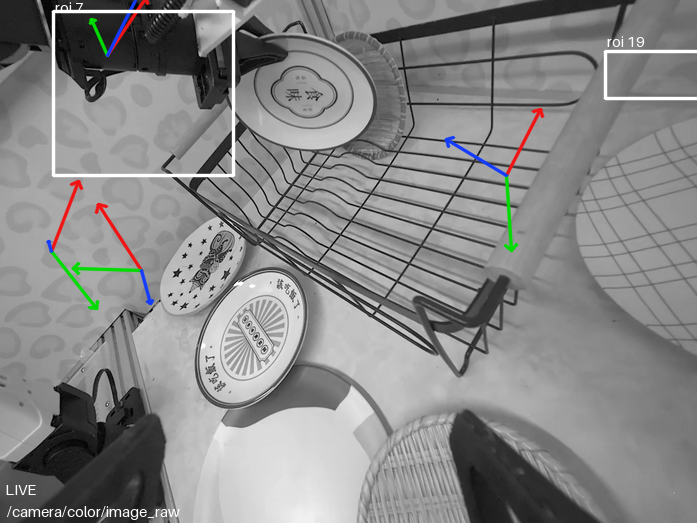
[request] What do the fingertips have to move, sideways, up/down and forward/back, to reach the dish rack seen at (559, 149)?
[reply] 0.127 meters to the right, 0.069 meters up and 0.089 meters forward to get there.
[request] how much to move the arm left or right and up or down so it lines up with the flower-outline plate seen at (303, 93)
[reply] I'd say 0.003 meters to the right and 0.100 meters up.
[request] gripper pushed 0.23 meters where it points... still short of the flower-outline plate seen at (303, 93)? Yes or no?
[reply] yes
